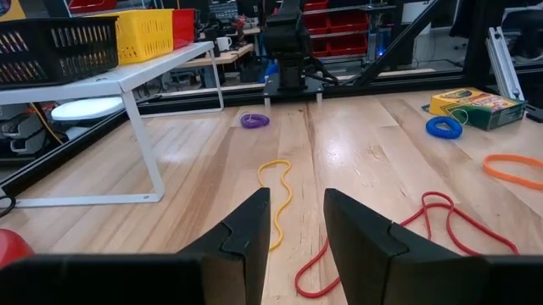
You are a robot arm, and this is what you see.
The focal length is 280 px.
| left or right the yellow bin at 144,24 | Left. |
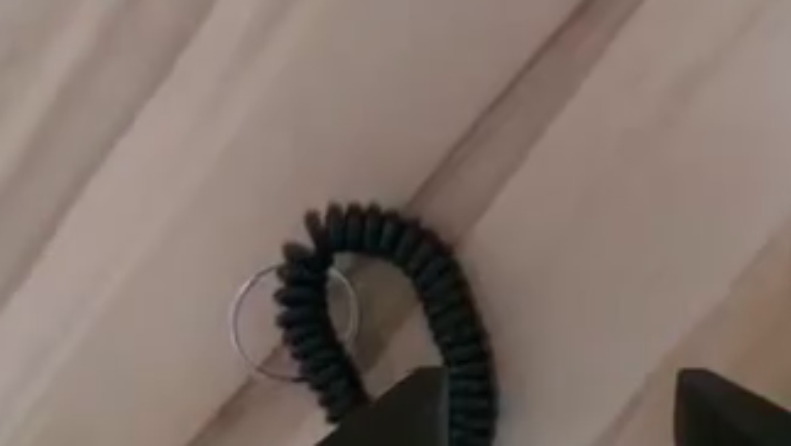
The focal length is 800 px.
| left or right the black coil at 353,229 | Left. |
